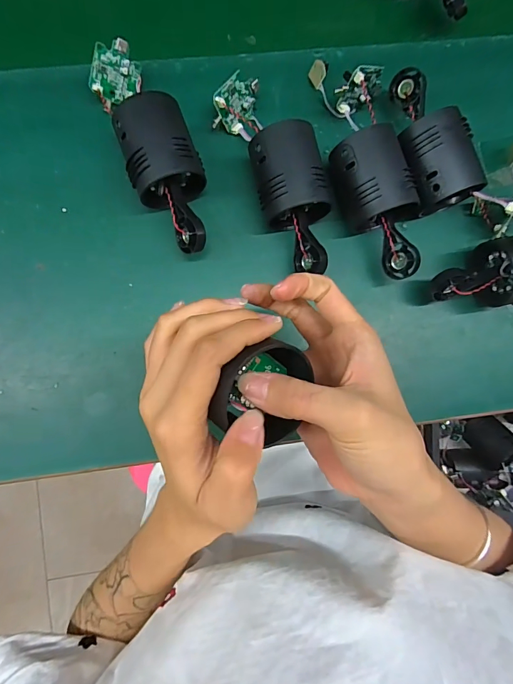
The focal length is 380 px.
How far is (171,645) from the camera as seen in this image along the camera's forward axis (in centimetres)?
20.4

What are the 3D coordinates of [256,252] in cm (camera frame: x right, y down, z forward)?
(0.0, -7.9, 33.3)

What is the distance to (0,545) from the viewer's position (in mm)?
1006

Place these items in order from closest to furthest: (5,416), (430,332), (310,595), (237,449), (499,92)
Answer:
(237,449) < (310,595) < (5,416) < (430,332) < (499,92)

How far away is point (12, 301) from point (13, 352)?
0.140 feet

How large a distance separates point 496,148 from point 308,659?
0.434 meters

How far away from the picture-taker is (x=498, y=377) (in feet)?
1.120

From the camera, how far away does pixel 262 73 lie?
0.342m

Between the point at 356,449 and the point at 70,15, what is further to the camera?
the point at 70,15

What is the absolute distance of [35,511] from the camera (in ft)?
3.316

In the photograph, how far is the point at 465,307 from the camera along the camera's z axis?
34.2 centimetres

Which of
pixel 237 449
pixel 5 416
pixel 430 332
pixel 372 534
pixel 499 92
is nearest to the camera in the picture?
pixel 237 449

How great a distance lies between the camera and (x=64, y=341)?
12.40 inches

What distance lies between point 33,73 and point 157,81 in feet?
0.347

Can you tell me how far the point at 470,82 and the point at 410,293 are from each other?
226mm

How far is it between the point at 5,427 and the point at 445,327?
38.4 centimetres

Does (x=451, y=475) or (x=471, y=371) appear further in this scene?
(x=451, y=475)

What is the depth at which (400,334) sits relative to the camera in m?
0.336

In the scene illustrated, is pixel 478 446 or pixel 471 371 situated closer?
pixel 471 371

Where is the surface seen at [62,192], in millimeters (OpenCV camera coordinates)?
(-166, -128, 324)

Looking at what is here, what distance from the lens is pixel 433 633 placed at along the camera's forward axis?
0.586 ft

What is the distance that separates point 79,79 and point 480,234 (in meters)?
0.375

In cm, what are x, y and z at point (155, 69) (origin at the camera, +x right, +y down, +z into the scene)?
(-8.9, -24.1, 33.6)
